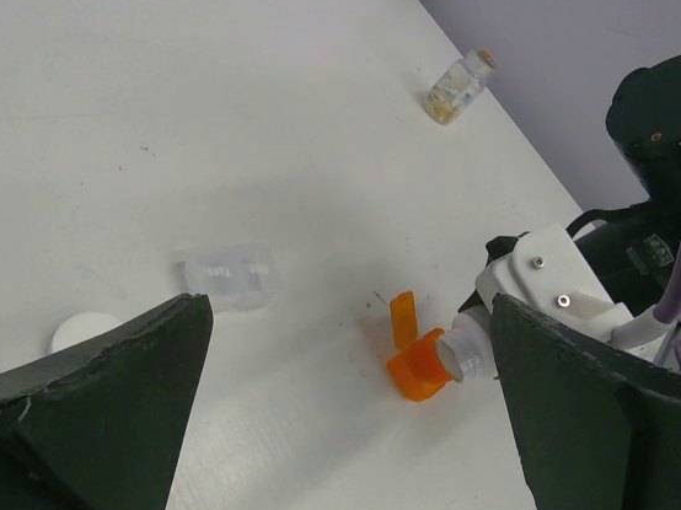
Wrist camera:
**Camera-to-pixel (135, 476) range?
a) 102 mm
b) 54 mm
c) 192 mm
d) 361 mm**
a)

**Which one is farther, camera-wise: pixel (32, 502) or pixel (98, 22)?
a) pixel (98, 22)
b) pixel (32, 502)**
a)

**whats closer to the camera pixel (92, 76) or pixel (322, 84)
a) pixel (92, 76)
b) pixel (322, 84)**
a)

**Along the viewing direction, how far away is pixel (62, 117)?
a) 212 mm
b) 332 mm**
b)

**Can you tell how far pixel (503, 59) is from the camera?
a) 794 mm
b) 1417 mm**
a)

